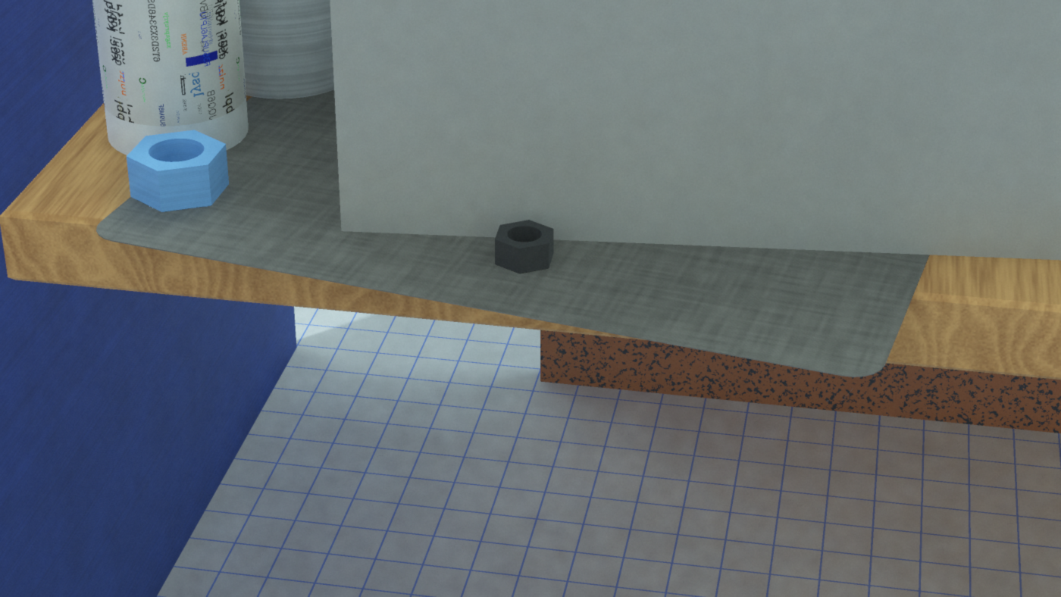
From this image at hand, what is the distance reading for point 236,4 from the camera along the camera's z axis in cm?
76.8

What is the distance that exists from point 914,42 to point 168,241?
0.271 m

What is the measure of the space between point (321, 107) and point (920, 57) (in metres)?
0.262

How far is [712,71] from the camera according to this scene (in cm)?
68.2

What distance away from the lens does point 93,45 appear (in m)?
1.564

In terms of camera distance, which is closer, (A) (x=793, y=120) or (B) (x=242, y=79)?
(A) (x=793, y=120)

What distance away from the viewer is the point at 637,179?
2.311 ft

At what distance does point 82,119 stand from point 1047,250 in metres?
1.011

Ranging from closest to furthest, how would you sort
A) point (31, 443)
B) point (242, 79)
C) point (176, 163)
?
1. point (176, 163)
2. point (242, 79)
3. point (31, 443)

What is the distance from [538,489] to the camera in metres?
1.984

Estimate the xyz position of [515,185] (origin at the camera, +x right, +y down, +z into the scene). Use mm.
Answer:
(-5, -40, 709)

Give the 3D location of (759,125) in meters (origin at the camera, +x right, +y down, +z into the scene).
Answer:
(0.079, -0.060, 0.690)

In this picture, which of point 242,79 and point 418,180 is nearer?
point 418,180

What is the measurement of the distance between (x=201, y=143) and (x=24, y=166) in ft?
2.460

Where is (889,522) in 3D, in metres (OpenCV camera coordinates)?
(0.348, 0.217, 1.936)

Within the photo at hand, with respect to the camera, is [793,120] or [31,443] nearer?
[793,120]

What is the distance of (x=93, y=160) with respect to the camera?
0.777 m

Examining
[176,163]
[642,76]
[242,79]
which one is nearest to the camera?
[642,76]

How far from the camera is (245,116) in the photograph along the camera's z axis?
0.794 meters

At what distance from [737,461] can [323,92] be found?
1.257 meters

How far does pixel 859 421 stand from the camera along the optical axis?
2093mm

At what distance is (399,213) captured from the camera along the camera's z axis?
2.358 feet

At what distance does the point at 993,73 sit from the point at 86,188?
336 millimetres
